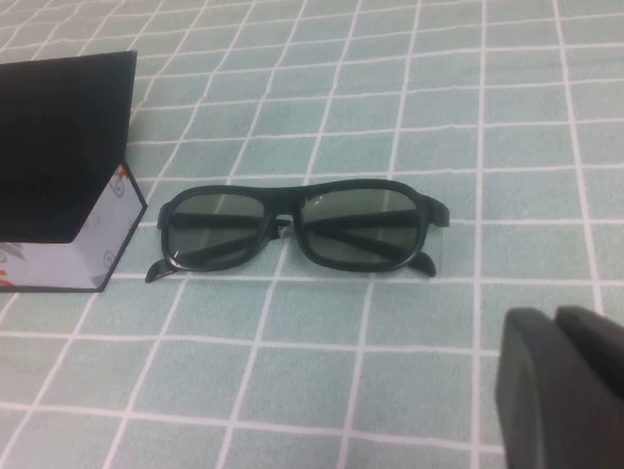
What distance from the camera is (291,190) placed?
1.127ft

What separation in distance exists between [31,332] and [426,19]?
343 millimetres

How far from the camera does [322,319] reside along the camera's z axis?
0.302m

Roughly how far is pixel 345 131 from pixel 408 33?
4.63 inches

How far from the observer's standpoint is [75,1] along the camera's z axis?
0.646 m

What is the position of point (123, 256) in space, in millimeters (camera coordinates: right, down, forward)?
(-105, 13, 361)

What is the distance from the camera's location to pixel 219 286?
1.082 ft

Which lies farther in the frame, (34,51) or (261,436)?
(34,51)

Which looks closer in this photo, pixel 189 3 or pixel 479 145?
pixel 479 145

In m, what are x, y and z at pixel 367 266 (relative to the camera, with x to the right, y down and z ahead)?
(0.027, 0.016, 0.312)

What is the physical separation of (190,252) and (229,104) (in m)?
0.149

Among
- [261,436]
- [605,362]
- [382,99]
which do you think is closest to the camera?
[605,362]

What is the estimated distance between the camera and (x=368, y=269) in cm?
31.1

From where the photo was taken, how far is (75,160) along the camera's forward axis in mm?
354

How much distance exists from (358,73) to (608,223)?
8.13 inches

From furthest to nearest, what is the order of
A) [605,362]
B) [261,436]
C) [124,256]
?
[124,256] > [261,436] > [605,362]

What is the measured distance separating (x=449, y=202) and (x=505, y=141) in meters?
0.057

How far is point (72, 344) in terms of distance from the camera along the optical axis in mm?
322

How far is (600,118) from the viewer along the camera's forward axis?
365 millimetres

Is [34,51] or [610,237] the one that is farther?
[34,51]

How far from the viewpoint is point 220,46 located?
521mm

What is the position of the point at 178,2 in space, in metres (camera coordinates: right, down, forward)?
(-0.122, -0.212, 0.598)

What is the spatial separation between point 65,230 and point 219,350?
101 mm
